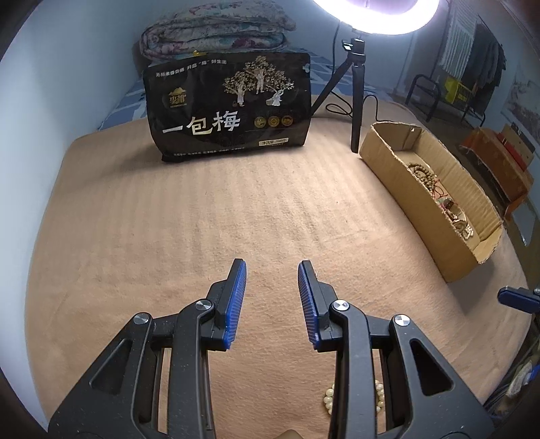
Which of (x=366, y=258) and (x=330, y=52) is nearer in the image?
(x=366, y=258)

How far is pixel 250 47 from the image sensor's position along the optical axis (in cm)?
77.2

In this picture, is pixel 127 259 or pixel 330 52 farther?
pixel 330 52

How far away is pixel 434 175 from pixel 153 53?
43.71 inches

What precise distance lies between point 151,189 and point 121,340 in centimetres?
24.4

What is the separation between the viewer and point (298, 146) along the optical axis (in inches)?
12.86

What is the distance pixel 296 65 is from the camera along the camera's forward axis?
0.24 meters

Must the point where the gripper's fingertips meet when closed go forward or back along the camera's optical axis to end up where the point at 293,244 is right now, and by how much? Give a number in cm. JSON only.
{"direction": "forward", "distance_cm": 9.0}

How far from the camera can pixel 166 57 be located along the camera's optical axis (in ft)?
2.17

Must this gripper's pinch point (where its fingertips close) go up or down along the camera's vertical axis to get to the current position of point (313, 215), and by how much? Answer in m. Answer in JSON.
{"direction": "up", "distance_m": 0.032}

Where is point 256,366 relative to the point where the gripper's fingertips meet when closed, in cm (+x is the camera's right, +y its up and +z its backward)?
(-1.2, -9.8, -1.5)

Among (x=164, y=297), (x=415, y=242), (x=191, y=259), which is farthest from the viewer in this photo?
(x=415, y=242)

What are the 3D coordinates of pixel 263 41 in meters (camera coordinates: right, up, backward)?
(-0.036, 0.837, -0.760)

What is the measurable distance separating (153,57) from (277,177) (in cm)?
92.7

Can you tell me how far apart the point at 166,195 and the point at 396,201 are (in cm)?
32.2

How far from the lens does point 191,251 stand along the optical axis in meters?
0.21

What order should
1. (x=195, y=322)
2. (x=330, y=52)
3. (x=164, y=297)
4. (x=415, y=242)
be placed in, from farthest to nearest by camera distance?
(x=330, y=52) → (x=415, y=242) → (x=164, y=297) → (x=195, y=322)

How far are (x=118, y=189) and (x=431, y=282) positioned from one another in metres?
0.45

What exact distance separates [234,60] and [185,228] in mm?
220

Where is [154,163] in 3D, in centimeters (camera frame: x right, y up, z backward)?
(-18.3, 7.8, -28.5)

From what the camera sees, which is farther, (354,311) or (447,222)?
(447,222)

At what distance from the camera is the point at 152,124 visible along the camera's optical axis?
0.24 meters

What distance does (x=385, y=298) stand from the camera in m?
0.18

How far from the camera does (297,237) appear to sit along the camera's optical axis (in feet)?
0.74

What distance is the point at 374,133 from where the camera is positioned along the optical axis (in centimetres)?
26.4

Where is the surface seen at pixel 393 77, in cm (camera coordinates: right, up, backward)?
(123.0, 136.4, -148.6)

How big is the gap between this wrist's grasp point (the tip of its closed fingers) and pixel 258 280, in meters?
0.07
